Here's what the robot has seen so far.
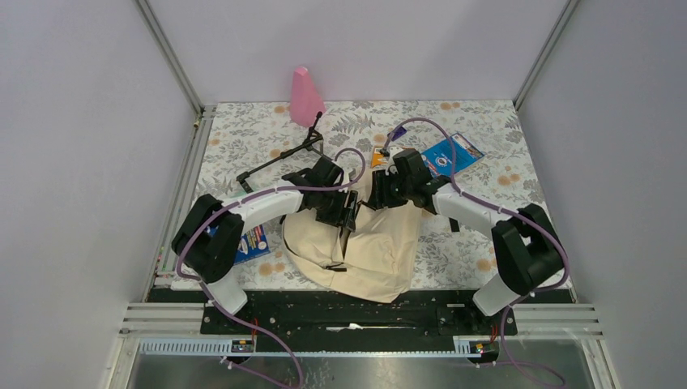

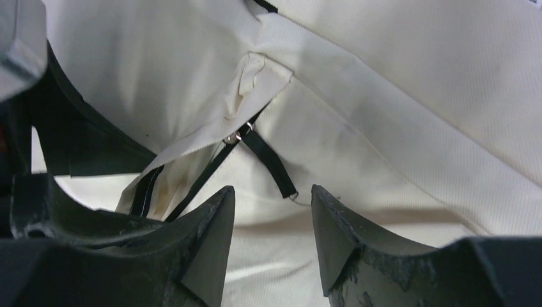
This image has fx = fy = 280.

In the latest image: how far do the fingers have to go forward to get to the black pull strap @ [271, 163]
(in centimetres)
around 2.3 cm

